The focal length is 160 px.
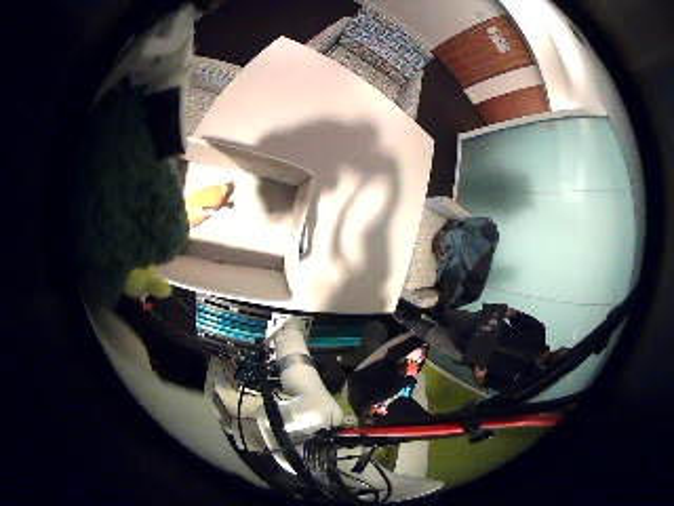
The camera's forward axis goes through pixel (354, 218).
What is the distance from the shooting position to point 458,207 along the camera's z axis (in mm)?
1146

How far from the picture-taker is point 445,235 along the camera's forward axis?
1.136 metres

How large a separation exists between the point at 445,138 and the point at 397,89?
1703 millimetres

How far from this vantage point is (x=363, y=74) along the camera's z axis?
905 millimetres

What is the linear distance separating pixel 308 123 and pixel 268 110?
121 mm

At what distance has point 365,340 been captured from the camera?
1374mm

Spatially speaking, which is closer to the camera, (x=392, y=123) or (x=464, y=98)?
(x=392, y=123)

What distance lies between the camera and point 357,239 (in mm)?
485

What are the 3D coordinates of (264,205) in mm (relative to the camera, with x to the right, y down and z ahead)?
(-223, -22, 344)

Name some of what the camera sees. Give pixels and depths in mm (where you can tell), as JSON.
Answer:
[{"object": "green toy", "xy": [123, 201]}, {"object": "white table", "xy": [375, 138], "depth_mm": 521}, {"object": "white open container", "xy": [264, 211], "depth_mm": 345}, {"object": "red bar", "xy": [437, 429]}, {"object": "yellow toy", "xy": [207, 201]}]

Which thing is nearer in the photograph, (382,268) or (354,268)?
(354,268)

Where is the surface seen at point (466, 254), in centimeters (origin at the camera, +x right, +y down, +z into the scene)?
(98.1, 35.3, 120.5)

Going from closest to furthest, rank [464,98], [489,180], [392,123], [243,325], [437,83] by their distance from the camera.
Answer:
[243,325], [392,123], [489,180], [437,83], [464,98]

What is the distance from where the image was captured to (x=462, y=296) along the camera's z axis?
3.742 feet

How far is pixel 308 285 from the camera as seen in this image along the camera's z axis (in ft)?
1.339

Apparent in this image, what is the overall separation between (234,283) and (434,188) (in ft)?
7.475

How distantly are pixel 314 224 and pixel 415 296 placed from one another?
97.4cm

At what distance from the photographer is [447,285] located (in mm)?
1093
